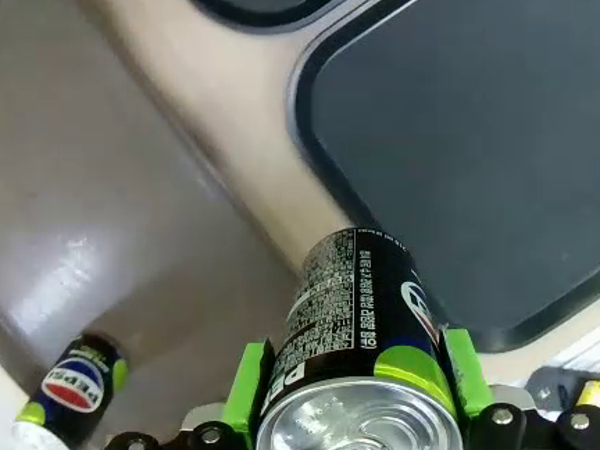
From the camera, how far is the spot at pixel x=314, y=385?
It's 10.4 centimeters away.
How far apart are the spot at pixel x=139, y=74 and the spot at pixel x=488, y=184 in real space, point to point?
About 24.1 centimeters apart.
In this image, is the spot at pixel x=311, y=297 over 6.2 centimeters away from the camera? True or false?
true
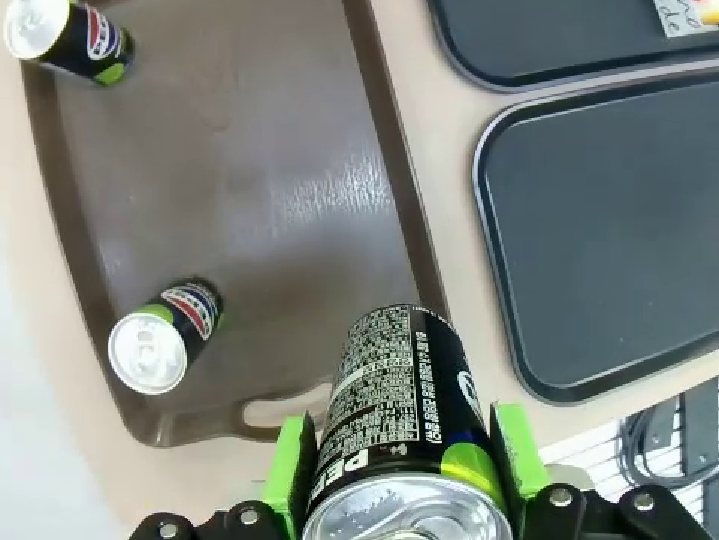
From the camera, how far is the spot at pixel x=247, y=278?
It's 42.3 centimeters away.
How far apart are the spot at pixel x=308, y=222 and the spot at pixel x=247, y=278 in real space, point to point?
About 6.6 centimeters apart.
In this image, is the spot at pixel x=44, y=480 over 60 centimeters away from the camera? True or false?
false
